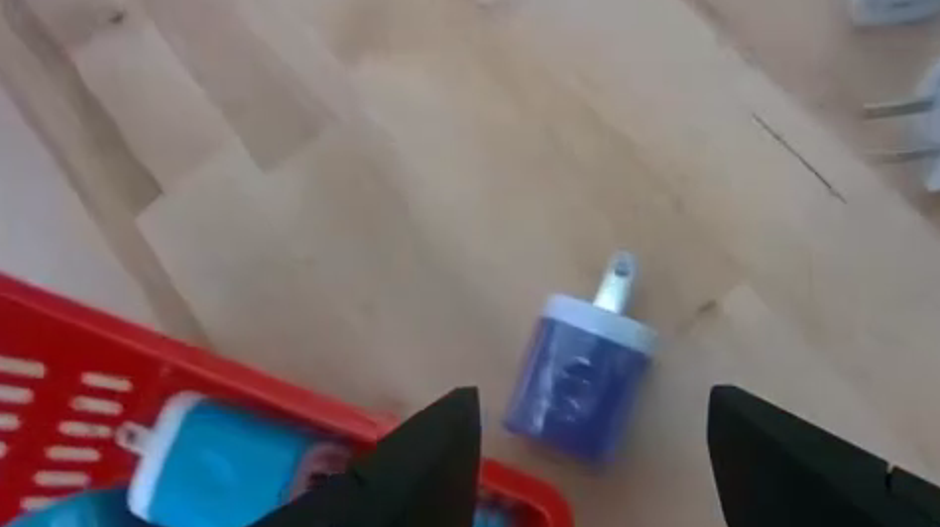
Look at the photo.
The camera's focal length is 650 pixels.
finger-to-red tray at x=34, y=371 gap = 144 millimetres
